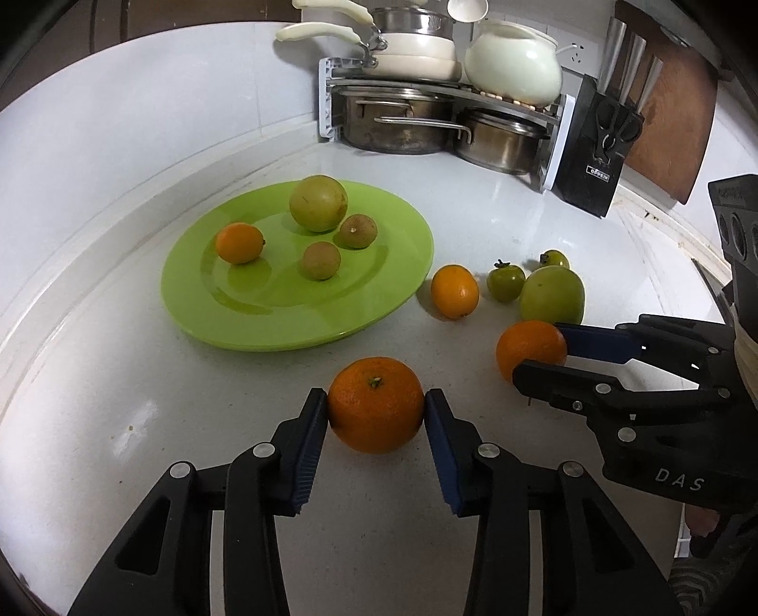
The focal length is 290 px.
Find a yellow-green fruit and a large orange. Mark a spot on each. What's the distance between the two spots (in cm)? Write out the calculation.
Yellow-green fruit: at (319, 203), depth ≈ 21.4 cm
Large orange: at (375, 405), depth ≈ 10.5 cm
Gap across the image ≈ 13.3 cm
Depth gap = 21.4 − 10.5 = 10.9 cm
Total distance = √(gap across the image² + depth gap²) = √(13.3² + 10.9²) = 17.2 cm
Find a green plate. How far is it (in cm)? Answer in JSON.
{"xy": [266, 327], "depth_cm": 16.0}
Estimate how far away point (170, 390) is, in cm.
14.3
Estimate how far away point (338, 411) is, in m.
0.11
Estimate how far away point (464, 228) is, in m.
0.27
